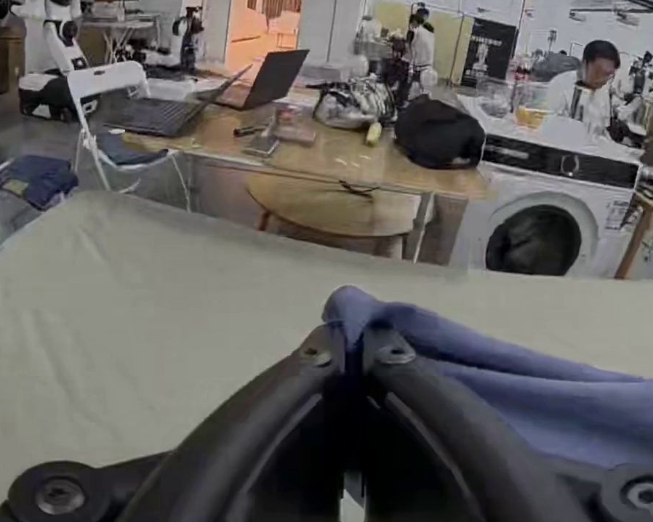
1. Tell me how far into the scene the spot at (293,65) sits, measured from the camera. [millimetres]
Looks like 1306 mm.
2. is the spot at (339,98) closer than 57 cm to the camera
no
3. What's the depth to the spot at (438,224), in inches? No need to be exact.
I'd say 54 in.
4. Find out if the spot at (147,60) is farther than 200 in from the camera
no
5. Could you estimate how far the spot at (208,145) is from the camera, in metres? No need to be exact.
It's 0.98 m away.
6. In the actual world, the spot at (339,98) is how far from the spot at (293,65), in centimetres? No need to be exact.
About 25 cm.
